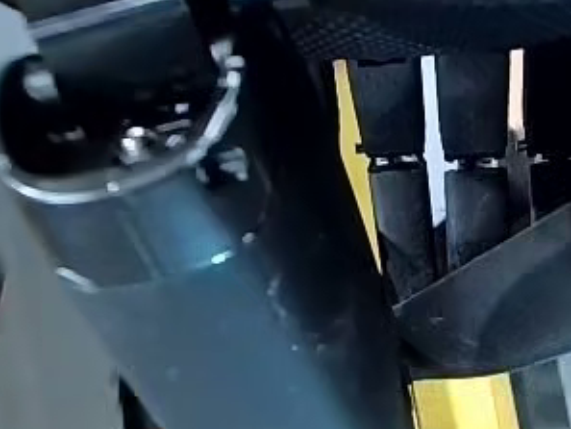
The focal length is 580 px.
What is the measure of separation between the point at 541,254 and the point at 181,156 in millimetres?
57

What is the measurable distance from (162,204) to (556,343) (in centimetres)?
7.0

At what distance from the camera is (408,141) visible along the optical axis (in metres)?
0.12

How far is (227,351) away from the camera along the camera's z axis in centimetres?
7.1

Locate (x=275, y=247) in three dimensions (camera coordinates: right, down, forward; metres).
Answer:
(-0.001, 0.004, 0.064)

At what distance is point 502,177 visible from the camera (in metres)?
0.12

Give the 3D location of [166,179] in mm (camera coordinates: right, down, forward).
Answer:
(-11, -3, 58)

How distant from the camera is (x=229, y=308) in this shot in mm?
66

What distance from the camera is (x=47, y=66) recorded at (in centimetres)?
6.5

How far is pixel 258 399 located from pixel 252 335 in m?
0.01

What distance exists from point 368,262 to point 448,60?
4.7 cm

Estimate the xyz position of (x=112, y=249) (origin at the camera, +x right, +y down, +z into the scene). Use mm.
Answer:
(-17, 4, 64)

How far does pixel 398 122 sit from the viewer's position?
0.12 m

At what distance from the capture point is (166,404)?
0.08 m

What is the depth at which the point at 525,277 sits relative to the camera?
88 millimetres

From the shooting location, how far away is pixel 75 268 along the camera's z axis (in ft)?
0.23
